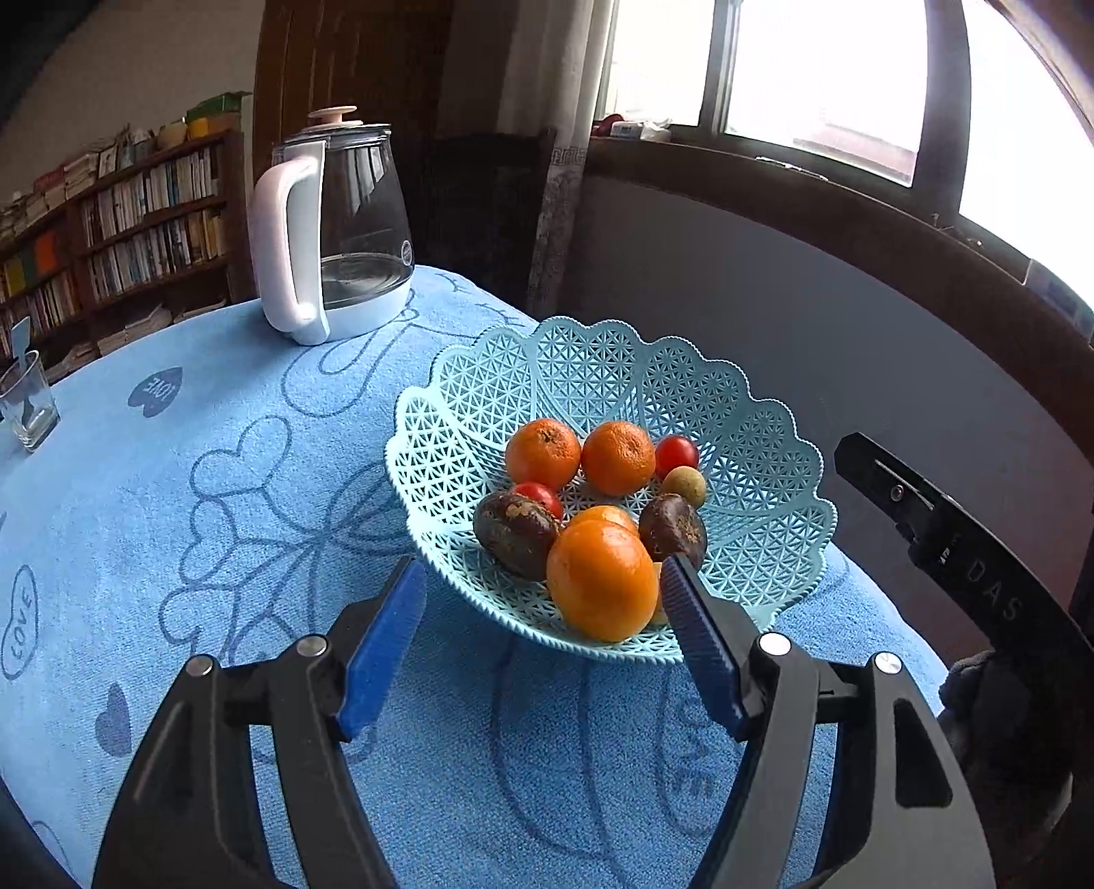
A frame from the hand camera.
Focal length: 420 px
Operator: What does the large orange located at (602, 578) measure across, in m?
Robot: about 0.037 meters
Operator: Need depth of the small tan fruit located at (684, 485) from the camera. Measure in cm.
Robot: about 20.9 centimeters
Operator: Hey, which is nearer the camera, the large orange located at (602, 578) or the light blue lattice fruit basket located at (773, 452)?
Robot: the large orange
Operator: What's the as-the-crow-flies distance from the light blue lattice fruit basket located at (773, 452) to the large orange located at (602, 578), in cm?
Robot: about 14.5 centimeters
